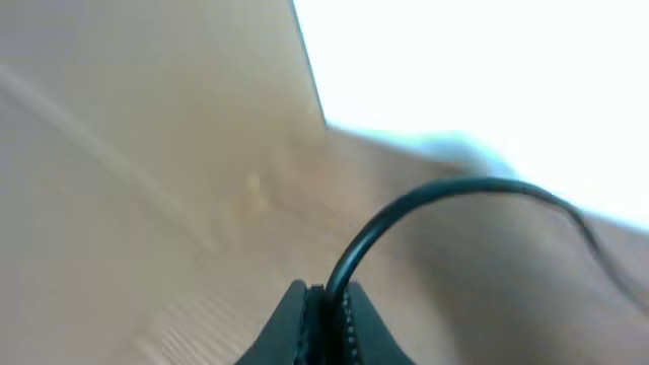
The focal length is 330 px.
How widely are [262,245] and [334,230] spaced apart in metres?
0.09

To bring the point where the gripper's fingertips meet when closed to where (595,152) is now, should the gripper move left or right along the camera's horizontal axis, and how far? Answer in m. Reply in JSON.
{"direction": "right", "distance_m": 0.227}

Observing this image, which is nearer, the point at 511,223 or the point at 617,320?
the point at 617,320

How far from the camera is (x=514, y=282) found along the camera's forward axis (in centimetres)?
32.9

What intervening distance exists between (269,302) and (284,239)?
0.08 metres

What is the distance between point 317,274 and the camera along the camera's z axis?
0.37 metres

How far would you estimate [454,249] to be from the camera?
0.36 m

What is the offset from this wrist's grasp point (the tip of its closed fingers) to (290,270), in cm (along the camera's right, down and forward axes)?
(-4.1, 6.7, 28.4)

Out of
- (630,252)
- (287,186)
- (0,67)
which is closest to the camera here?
(0,67)

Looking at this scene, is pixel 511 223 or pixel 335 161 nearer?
pixel 511 223

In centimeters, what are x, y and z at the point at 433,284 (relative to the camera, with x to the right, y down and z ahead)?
(11.1, 10.6, 34.3)

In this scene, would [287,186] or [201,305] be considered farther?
[287,186]

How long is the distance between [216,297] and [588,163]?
39.4cm

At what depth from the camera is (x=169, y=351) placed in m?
0.35

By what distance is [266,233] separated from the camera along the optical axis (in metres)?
0.41

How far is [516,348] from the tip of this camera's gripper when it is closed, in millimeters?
289

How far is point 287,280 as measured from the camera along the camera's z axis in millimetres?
373

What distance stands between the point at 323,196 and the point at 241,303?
163mm

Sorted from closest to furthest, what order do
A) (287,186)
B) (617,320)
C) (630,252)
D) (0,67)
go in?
1. (0,67)
2. (617,320)
3. (630,252)
4. (287,186)

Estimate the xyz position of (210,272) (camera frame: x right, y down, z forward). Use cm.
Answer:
(-14.0, 10.7, 39.5)

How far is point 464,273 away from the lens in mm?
343

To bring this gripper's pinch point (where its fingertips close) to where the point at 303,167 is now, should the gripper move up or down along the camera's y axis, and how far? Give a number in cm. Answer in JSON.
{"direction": "up", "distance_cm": 5.5}

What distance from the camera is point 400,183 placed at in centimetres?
42.5

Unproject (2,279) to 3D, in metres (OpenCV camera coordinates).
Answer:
(-0.247, 0.073, 0.248)

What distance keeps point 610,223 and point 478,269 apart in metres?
0.14

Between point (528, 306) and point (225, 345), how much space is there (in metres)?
0.30

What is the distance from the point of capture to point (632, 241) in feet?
1.06
